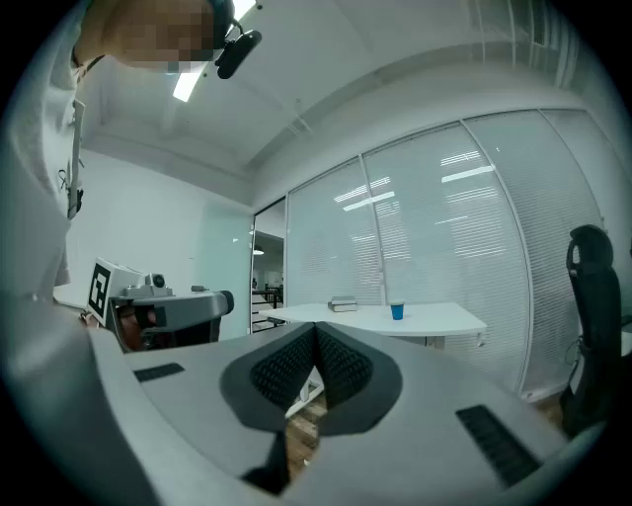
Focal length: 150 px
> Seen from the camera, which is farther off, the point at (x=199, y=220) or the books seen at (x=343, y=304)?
point at (x=199, y=220)
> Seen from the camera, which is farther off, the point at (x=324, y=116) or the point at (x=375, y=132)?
point at (x=324, y=116)
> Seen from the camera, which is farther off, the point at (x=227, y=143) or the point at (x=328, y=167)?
point at (x=227, y=143)
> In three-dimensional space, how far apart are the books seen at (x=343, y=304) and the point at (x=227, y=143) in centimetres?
315
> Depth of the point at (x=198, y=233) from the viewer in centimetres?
179
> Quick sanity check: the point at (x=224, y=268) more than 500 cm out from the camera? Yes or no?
no
